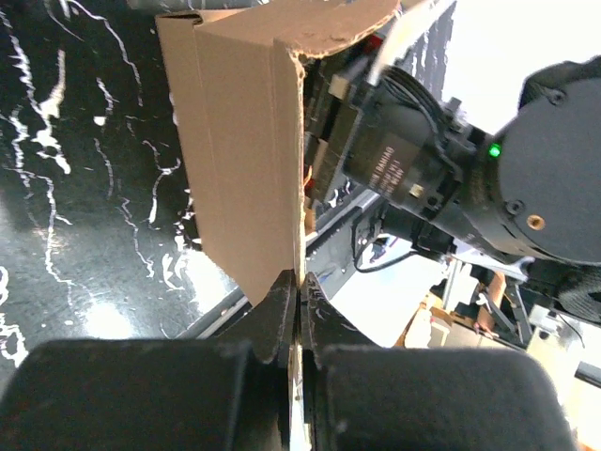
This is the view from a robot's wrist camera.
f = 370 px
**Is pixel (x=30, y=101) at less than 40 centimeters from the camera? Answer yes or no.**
yes

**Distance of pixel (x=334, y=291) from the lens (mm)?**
572

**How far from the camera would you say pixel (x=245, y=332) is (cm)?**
8.4

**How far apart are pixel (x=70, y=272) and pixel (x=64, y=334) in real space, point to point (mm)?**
44

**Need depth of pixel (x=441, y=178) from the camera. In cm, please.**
18.3

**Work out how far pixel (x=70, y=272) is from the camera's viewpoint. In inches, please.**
9.1

